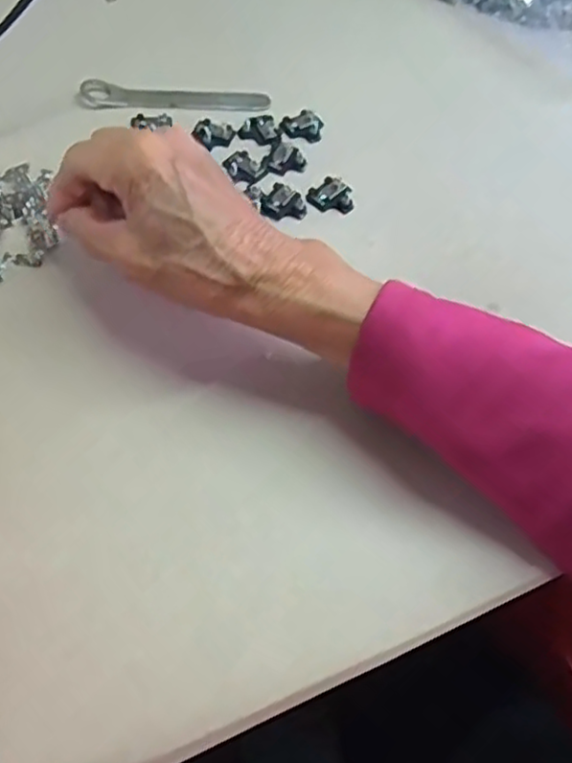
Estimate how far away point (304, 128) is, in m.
0.41
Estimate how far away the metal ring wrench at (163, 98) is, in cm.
42.3
